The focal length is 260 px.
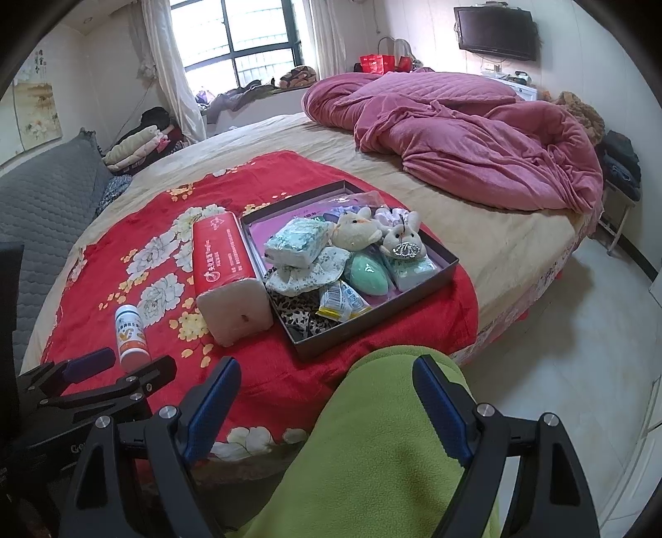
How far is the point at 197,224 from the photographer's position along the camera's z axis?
337 mm

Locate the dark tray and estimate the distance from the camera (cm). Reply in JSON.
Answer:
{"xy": [365, 320], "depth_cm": 26.3}

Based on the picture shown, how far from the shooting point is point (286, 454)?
0.261 m

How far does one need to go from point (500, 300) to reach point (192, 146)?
1906 mm

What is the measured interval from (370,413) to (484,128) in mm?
632

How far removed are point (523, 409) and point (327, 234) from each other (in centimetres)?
79.1

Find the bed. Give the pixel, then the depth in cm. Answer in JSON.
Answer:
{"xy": [476, 207], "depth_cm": 43.0}

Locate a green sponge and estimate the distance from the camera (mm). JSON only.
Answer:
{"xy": [368, 273], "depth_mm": 287}

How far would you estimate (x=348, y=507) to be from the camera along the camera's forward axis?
10.9 cm

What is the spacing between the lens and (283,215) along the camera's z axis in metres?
0.459

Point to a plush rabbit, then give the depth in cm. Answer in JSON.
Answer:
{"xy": [404, 242], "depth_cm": 27.7}

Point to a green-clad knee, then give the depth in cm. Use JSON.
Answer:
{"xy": [372, 435], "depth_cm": 15.3}

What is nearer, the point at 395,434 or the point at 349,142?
the point at 395,434

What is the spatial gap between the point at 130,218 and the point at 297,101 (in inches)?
108.39

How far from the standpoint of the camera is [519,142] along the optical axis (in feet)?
1.347

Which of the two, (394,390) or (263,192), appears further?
(263,192)

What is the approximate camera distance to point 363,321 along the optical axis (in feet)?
0.865

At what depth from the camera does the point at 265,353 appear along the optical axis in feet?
0.877

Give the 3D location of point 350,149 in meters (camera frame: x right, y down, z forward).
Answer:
(0.072, -0.464, 0.751)

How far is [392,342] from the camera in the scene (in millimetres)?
266

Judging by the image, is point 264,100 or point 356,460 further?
point 264,100

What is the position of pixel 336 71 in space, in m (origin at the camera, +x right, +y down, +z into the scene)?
(0.104, -2.628, 2.228)
